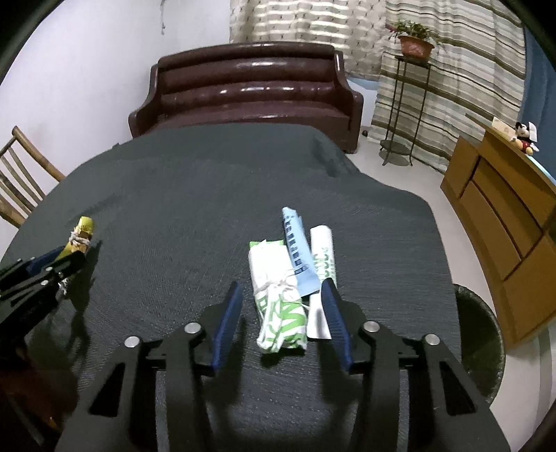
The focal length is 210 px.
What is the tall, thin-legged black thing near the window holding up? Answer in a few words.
A potted plant
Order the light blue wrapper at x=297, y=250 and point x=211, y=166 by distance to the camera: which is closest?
light blue wrapper at x=297, y=250
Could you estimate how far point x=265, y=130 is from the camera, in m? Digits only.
0.430
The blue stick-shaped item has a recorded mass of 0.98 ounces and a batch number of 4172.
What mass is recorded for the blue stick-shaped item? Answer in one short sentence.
Its recorded mass is 0.98 ounces.
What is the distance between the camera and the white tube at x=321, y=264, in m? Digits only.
0.160
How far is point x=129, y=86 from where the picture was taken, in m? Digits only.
1.205
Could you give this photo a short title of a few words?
Robot grippers over a dark surface
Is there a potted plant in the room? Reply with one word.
Yes
